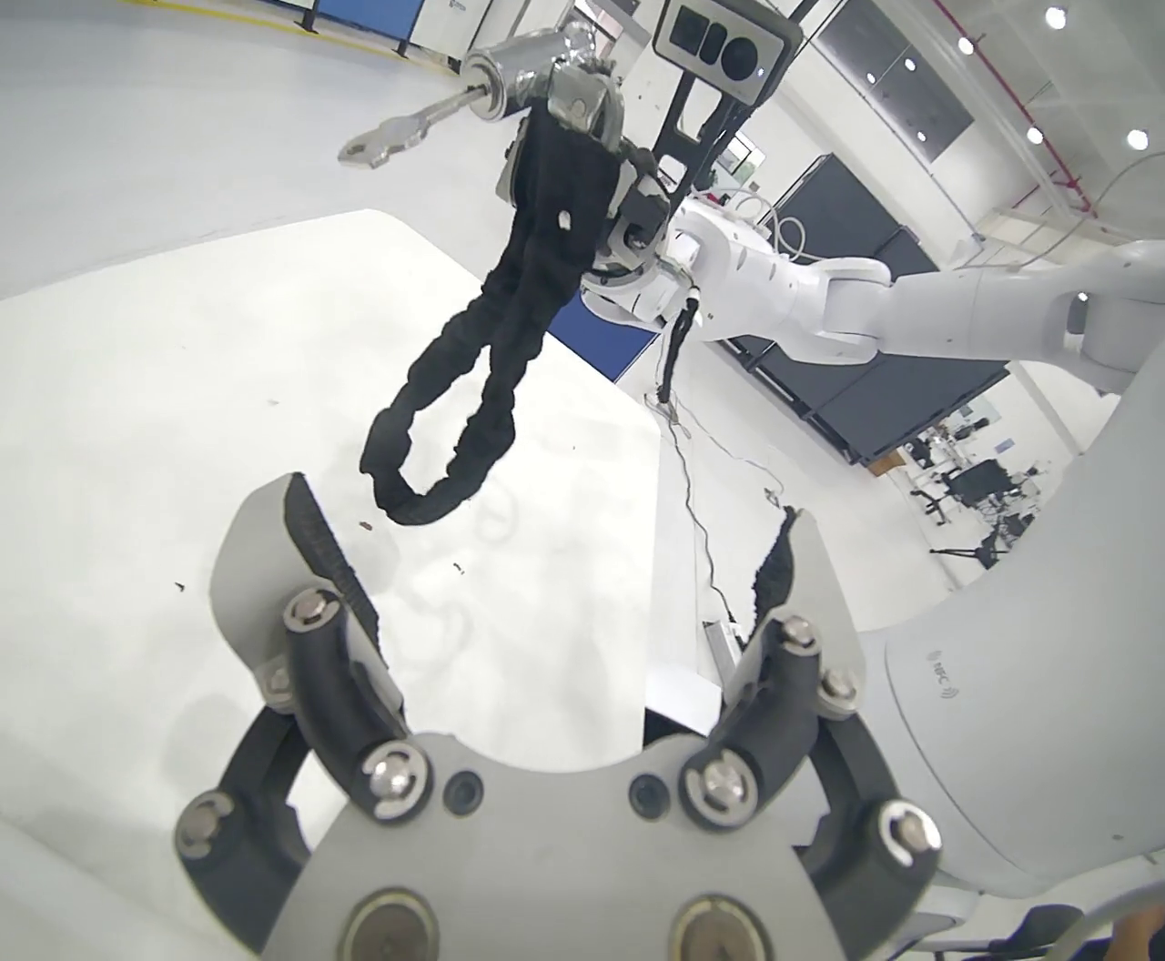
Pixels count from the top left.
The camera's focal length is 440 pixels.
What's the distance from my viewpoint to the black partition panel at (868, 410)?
About 3.983 m.
